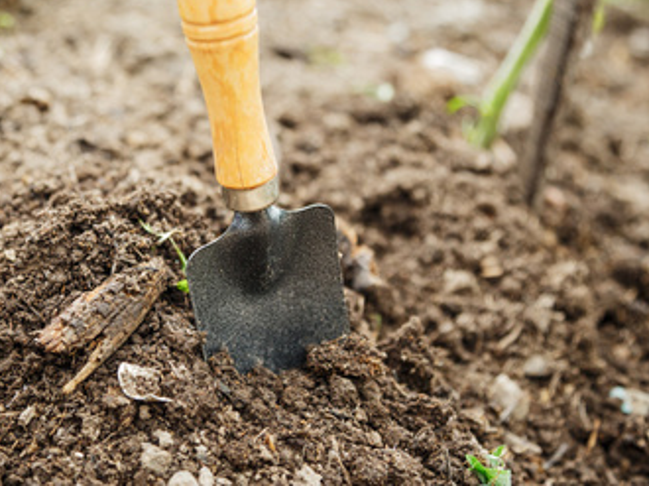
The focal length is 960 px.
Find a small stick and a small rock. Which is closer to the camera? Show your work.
Small stick: at (105, 315), depth ≈ 40.0 cm
Small rock: at (453, 65), depth ≈ 70.5 cm
Comparison: 40.0 < 70.5
Answer: small stick
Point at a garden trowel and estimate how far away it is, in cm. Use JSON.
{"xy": [262, 239], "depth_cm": 43.1}
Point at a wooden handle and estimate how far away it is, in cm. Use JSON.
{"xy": [225, 44], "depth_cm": 37.8}
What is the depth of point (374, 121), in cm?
62.1
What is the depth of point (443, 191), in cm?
56.6
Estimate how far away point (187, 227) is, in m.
0.451
